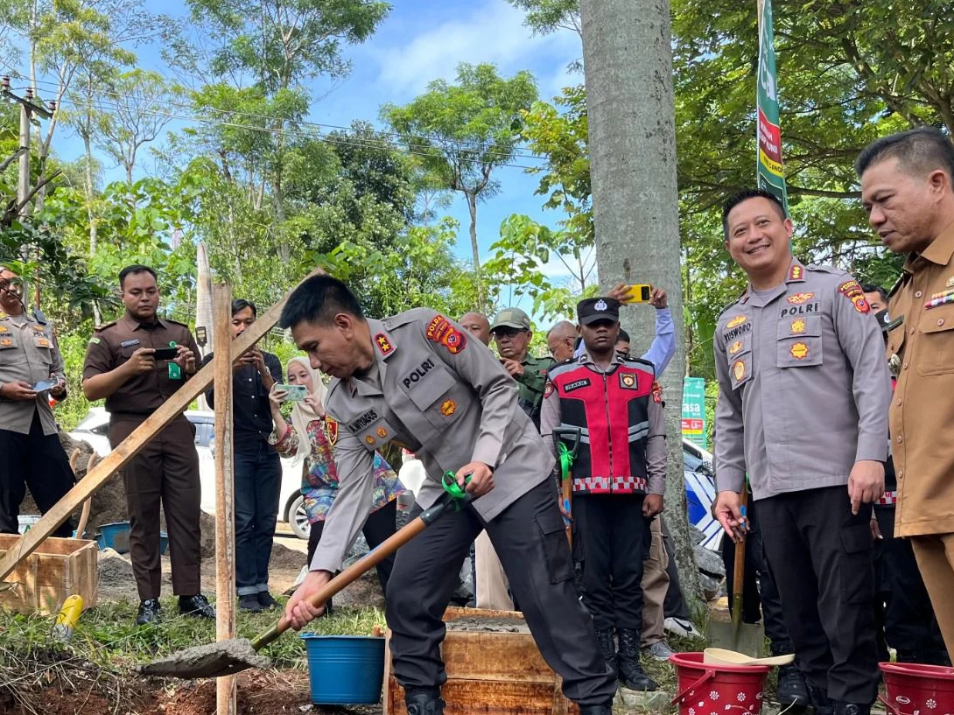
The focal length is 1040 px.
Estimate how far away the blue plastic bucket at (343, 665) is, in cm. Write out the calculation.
Opposite edges: (308, 669), (383, 669)
Physical size ≈ 32.6 cm
Size in pixels = 383 − 308 = 75 px
Distance = focal length × physical size ÷ size in pixels = 1040 × 32.6 ÷ 75 = 452.1 cm
